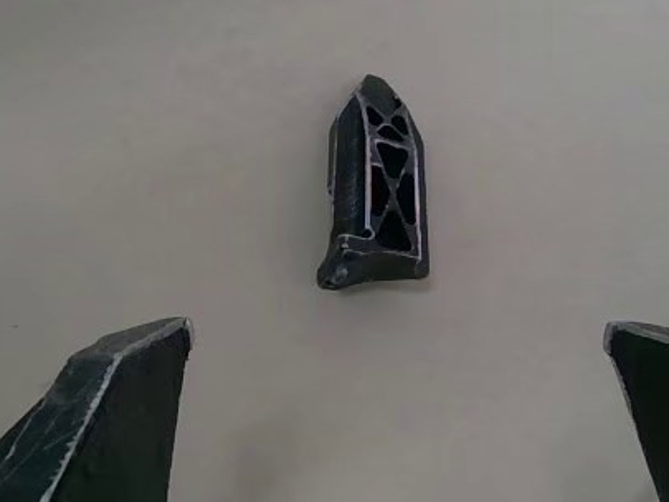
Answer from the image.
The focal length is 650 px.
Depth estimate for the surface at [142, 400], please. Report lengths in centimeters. ~8.2 centimeters
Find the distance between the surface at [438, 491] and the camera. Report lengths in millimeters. ~140 millimeters
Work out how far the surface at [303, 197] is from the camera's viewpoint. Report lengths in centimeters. ~17.4 centimeters
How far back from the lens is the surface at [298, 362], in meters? ~0.149 meters
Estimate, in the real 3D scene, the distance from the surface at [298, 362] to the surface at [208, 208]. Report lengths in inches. ~1.8 inches
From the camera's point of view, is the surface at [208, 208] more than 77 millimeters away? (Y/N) Y
